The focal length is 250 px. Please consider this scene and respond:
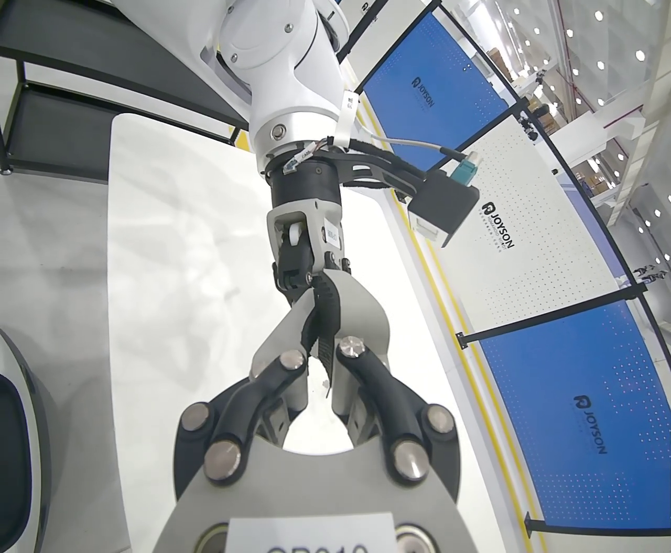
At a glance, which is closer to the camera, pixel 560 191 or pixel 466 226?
pixel 560 191

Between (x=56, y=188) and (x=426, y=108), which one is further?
(x=426, y=108)

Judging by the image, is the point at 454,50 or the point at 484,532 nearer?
the point at 484,532

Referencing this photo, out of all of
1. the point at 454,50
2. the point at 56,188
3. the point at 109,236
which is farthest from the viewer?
the point at 454,50

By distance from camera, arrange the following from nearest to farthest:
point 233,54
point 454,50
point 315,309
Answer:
point 315,309
point 233,54
point 454,50

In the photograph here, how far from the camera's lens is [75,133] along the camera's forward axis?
0.714m

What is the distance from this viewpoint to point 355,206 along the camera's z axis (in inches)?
23.13

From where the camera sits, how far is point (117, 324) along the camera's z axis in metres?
0.233

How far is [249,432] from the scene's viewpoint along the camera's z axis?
6.1 cm

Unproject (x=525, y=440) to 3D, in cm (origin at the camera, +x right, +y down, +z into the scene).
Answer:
(129.8, 112.4, 158.6)

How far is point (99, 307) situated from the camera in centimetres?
63.4

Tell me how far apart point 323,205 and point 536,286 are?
1739 millimetres

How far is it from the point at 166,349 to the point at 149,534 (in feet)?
0.491

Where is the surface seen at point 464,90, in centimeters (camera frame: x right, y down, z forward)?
(89.5, -117.7, 160.5)

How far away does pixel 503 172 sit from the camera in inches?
58.92

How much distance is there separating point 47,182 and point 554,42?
25.035 feet

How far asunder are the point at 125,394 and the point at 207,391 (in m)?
0.071

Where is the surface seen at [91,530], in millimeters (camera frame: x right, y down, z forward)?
(-488, 538, 456)

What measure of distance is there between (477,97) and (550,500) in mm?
2685

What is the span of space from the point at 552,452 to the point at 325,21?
2.352 metres

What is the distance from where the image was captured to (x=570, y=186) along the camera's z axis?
1.337 m

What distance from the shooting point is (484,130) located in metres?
1.558

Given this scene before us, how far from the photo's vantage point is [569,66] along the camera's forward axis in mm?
4444
